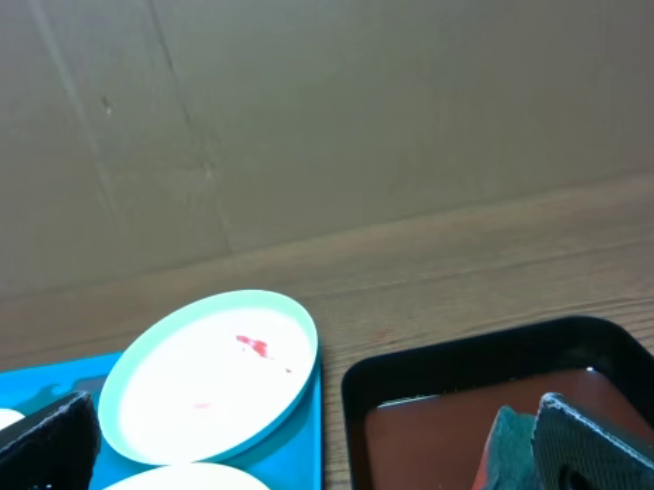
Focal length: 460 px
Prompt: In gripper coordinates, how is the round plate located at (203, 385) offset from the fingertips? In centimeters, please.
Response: Move 9.6 cm left, 19.5 cm down and 23.2 cm forward.

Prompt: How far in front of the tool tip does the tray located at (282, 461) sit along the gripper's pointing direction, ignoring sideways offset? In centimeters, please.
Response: It's 15.0 cm.

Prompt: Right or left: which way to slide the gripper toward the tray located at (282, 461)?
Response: Going by the photo, left.

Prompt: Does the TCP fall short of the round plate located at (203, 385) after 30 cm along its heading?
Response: No.

